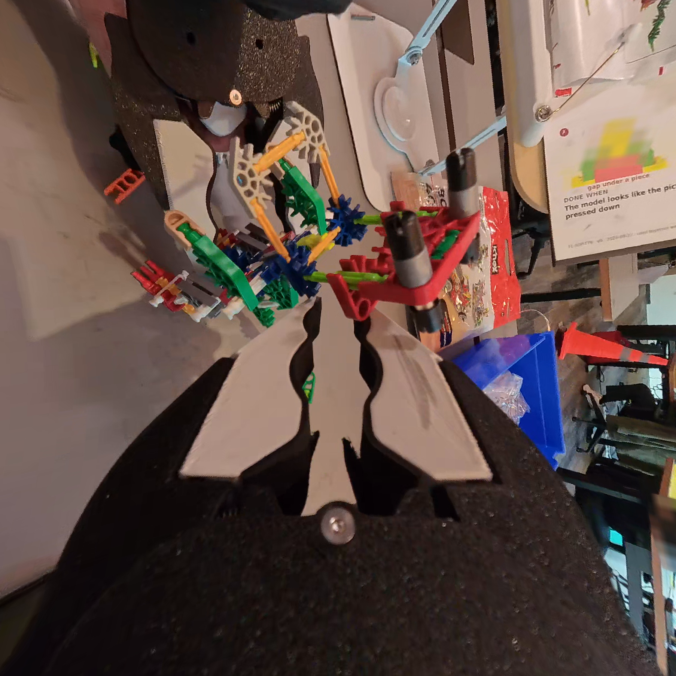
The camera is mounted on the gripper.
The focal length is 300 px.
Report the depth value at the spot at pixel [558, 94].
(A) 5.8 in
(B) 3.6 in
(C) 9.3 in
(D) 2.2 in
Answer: C
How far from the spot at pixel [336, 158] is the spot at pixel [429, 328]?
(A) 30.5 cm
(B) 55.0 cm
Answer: A
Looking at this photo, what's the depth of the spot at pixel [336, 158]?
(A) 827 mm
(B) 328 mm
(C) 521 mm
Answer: B
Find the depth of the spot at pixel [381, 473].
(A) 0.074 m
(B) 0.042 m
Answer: A
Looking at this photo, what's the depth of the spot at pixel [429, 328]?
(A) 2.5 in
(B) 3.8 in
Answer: B
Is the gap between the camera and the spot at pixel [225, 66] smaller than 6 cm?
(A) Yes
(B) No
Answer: B
